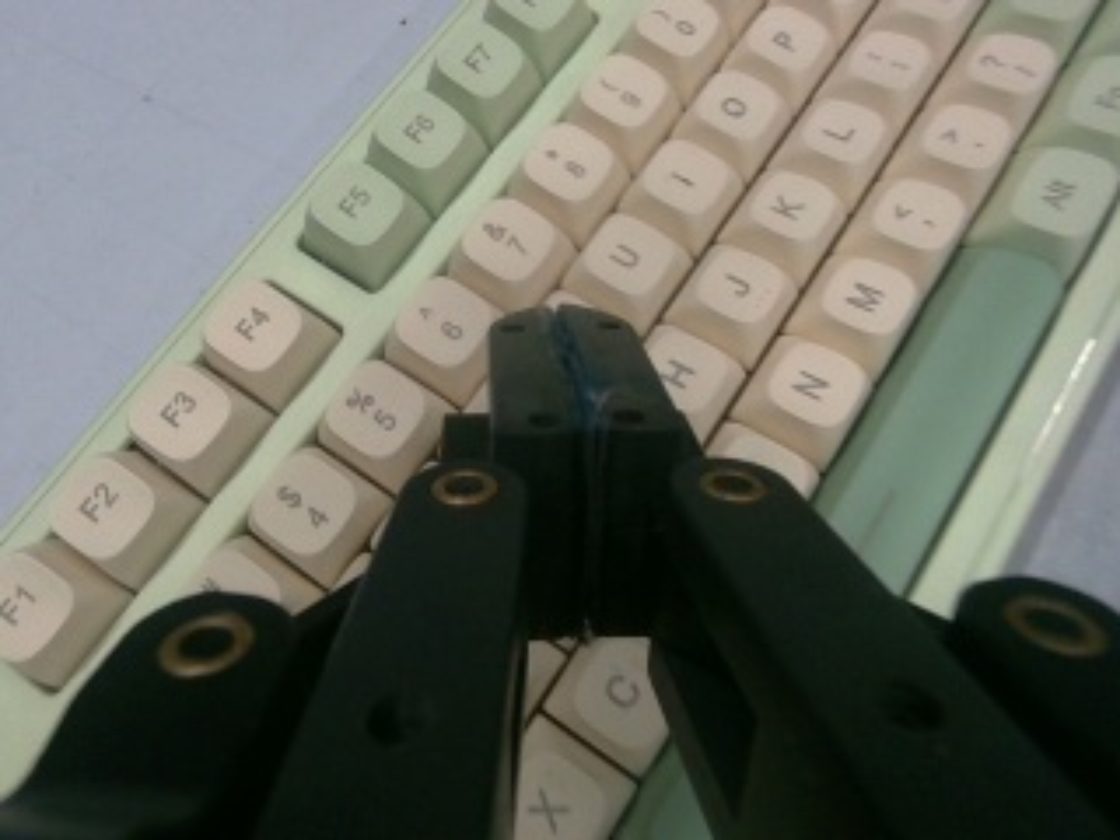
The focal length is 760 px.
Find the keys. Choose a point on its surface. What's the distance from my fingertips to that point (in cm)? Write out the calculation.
Where the fingertips would meet: at (548, 387), depth ≈ 10.8 cm
Keys: at (726, 299), depth ≈ 12.9 cm
Ahead = object depth − fingertip depth = 12.9 − 10.8 = 2.1 cm
Right of the fingertips ≈ 3.1 cm
Down from the fingertips ≈ -1.6 cm
Total distance = √(ahead² + right² + down²) = √(2.1² + 3.1² + (-1.6)²) = 4.1 cm
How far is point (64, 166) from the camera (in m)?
0.201
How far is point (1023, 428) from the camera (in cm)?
12.4
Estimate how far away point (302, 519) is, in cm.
12.0
